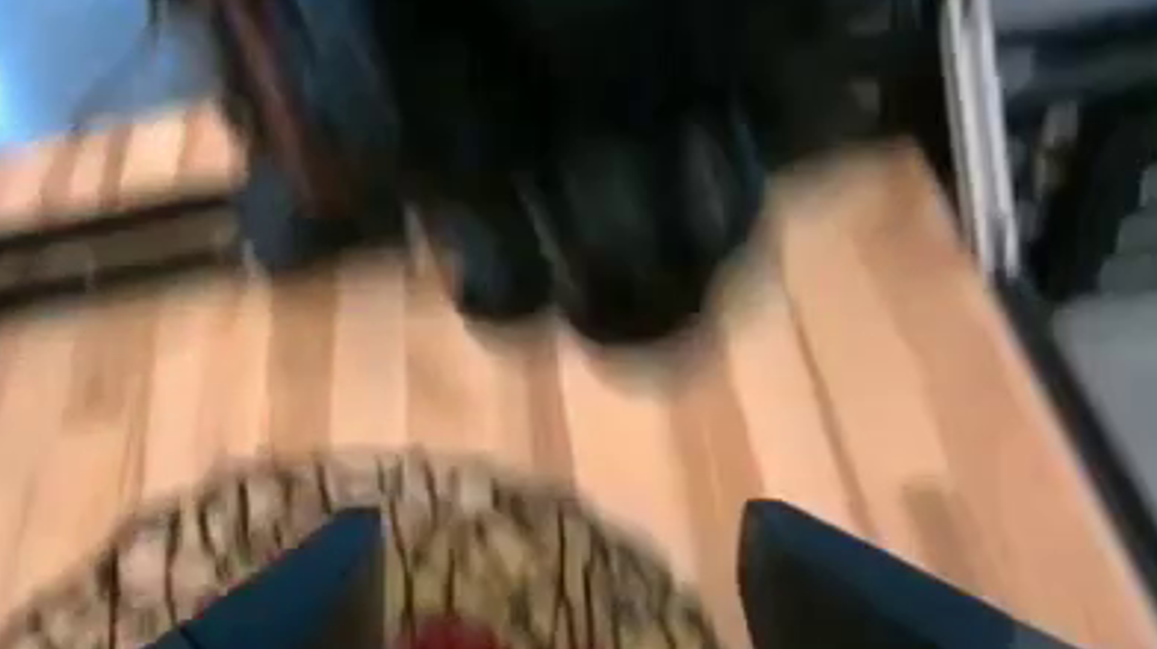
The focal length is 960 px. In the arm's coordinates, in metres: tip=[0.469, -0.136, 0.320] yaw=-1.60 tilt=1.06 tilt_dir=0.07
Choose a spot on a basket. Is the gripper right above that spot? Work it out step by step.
Basket: pixel (506, 559)
Where the gripper would land: below the picture
Error right in the picture ≈ -0.044 m
Error up in the picture ≈ 0.146 m
Picture right, in the arm's axes = (cos(yaw), sin(yaw)) = (cos(-1.60), sin(-1.60)) = (-0.029, -1.000)
Picture up, in the arm's axes = (-sin(yaw), cos(yaw)) = (1.000, -0.029)
Move = error right × picture right + error up × picture up = -0.044 × (-0.029, -1.000) + 0.146 × (1.000, -0.029) = (0.147, 0.040) m
Goal = tip + move = (0.469, -0.136) + (0.147, 0.040) = (0.616, -0.096) m
Distance to move = √(0.147² + 0.040²) = 0.152 m
Lined up (within 0.02 m)? 0.152 ≥ 0.02, so no
